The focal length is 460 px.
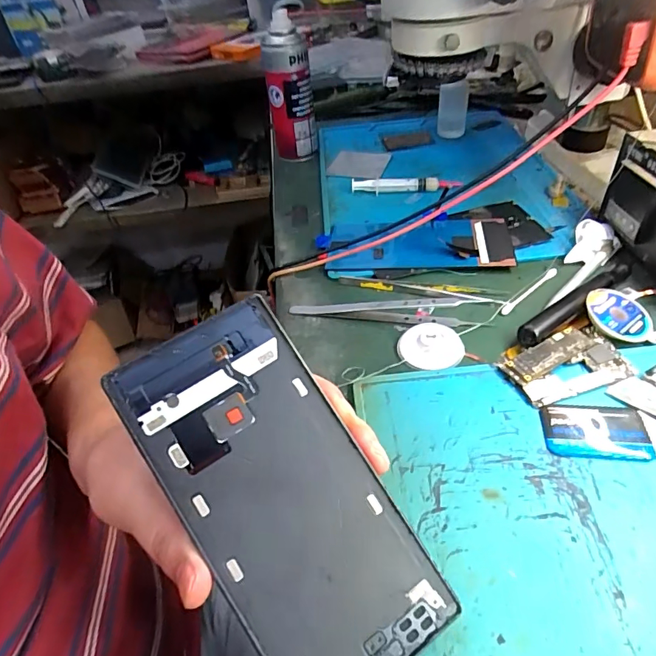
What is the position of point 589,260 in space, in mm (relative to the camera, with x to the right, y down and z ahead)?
(215, -55, 373)

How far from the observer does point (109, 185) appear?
1.04 meters

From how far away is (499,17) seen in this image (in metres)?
0.38

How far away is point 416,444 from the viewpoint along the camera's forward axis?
0.879ft

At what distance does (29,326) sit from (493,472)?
0.30 metres

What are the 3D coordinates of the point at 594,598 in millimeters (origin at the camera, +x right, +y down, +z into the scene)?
(118, 120, 200)

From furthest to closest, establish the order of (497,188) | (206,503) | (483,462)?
(497,188), (483,462), (206,503)

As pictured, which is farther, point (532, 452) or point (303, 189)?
point (303, 189)

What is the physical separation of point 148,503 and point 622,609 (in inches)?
8.32

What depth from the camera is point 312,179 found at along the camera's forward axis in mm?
555

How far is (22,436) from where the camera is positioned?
25.4 centimetres

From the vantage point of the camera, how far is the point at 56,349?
340 millimetres

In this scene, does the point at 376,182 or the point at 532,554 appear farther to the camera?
the point at 376,182

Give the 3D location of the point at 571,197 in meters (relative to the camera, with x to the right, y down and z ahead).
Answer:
(0.244, -0.131, 0.456)

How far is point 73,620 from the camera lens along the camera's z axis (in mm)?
262

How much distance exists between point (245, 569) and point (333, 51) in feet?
2.72

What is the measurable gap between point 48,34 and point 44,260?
2.796 feet

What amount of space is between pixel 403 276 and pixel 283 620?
0.893ft

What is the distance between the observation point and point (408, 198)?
48.8 cm

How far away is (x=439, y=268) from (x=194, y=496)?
0.28 m

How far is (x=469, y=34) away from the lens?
384 millimetres

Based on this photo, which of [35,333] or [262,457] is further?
[35,333]

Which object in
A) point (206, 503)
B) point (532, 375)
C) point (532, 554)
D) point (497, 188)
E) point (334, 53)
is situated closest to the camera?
point (206, 503)
